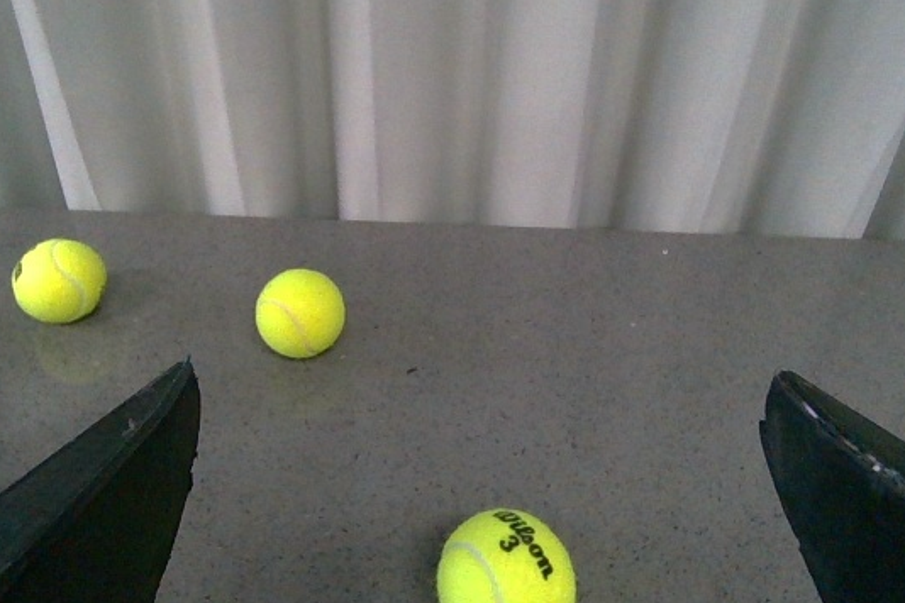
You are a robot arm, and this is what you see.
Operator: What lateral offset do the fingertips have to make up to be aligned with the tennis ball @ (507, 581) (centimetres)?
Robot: Looks like 3.4 cm right.
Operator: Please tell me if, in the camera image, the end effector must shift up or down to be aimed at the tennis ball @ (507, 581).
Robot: The answer is down.
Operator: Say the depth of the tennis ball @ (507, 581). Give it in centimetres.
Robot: Looks like 30.7 cm.
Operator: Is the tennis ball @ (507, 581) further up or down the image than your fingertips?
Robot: In the image, the tennis ball @ (507, 581) appears further down.
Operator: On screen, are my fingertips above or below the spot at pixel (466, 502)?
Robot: In the picture, the fingertips are above the spot at pixel (466, 502).
